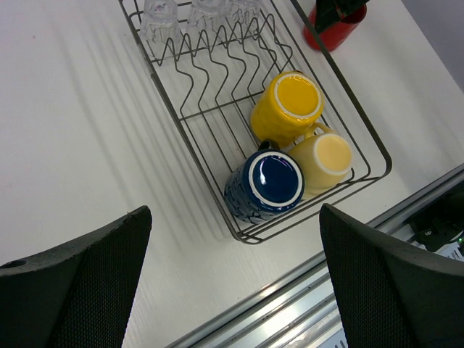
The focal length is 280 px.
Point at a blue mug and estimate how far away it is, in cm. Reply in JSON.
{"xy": [264, 188], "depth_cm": 33.8}
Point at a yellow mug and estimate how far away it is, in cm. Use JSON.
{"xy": [288, 106], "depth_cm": 37.9}
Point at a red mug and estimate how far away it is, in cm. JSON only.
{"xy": [336, 34], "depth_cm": 51.5}
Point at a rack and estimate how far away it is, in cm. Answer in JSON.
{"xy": [210, 77], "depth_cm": 48.6}
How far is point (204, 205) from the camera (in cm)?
42.5
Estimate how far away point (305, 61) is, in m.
0.544
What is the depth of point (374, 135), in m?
0.404
